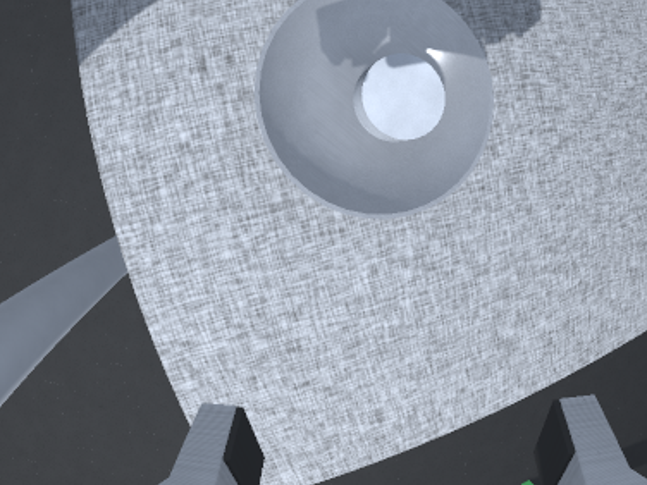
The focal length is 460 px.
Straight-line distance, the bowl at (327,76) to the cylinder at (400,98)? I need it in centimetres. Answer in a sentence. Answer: The bowl at (327,76) and the cylinder at (400,98) sit about 5.2 cm from each other.
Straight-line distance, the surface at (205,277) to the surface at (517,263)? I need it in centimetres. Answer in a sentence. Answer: The surface at (205,277) and the surface at (517,263) sit about 24.1 cm from each other.
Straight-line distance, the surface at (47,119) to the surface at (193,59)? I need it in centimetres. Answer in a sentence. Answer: The surface at (47,119) and the surface at (193,59) sit about 106.8 cm from each other.
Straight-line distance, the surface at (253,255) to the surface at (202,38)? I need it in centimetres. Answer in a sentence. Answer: The surface at (253,255) and the surface at (202,38) sit about 15.1 cm from each other.
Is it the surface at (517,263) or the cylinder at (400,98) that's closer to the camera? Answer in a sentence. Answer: Weighing the surface at (517,263) against the cylinder at (400,98) for camera distance, the nearer is the cylinder at (400,98).
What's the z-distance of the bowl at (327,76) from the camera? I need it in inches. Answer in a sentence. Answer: From where the picture was taken, the bowl at (327,76) is about 11.5 in away.
